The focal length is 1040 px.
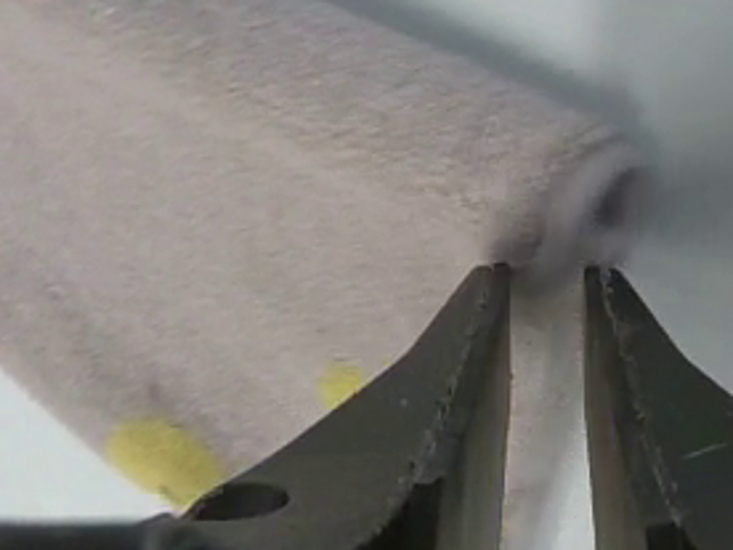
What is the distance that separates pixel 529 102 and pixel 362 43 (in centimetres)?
3.4

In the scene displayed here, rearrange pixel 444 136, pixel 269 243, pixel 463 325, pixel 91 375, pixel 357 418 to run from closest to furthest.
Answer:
pixel 357 418 → pixel 463 325 → pixel 444 136 → pixel 269 243 → pixel 91 375

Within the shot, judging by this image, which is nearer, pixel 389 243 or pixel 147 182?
pixel 389 243

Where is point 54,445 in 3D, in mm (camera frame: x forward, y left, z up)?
(336, 94, -52)

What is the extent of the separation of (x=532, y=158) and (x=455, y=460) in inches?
2.63

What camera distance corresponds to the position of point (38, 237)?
0.912 ft

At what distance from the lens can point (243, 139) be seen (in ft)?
0.660

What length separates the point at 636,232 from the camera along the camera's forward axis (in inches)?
5.72

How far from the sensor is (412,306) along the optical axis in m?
0.180

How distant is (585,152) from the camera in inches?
5.73

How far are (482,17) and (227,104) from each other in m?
0.063

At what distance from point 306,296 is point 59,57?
0.264 feet

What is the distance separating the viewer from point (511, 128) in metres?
0.155

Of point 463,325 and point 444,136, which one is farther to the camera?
point 444,136

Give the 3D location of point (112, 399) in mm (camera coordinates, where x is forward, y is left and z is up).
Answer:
(271, 62, -31)

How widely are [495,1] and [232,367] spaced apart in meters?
0.113

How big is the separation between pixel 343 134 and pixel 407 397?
7.5 cm

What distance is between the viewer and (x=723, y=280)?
13.4 cm

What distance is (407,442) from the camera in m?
0.099

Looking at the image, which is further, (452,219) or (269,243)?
(269,243)

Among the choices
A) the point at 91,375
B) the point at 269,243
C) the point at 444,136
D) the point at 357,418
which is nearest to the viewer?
the point at 357,418

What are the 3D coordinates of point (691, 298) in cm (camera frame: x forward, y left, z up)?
(13.8, -4.5, -0.3)

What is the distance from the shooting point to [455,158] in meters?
0.158
